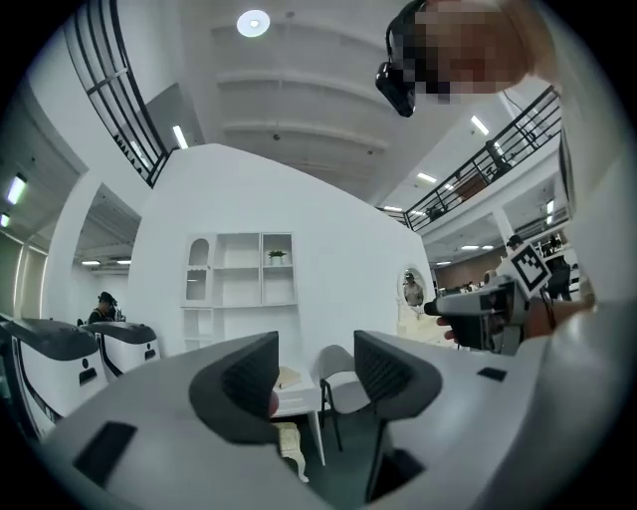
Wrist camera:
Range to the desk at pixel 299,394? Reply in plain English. Along the camera's viewing axis, the desk at pixel 299,394 is 69 cm out.
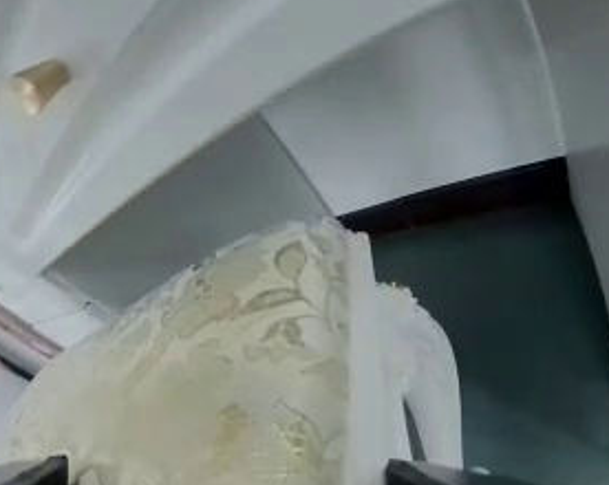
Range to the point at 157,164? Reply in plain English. Along the camera's viewing axis, the point at 157,164 is 16 cm out.
